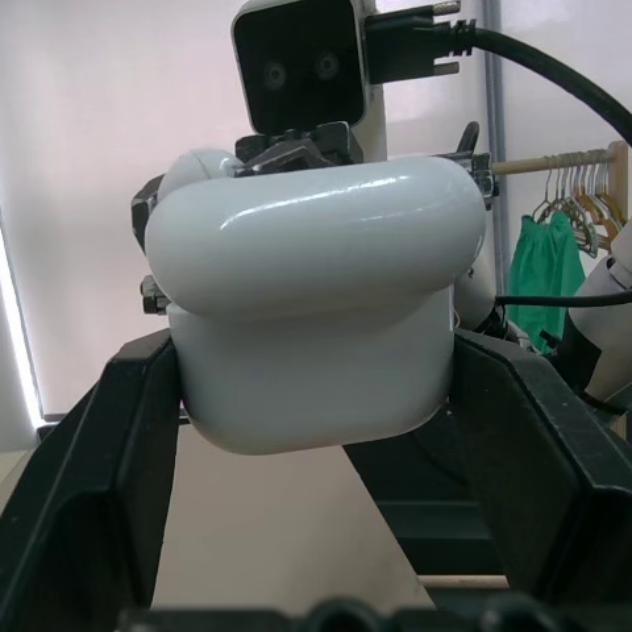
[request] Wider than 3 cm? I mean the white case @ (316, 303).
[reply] yes
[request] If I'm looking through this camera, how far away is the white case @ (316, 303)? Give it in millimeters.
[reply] 80
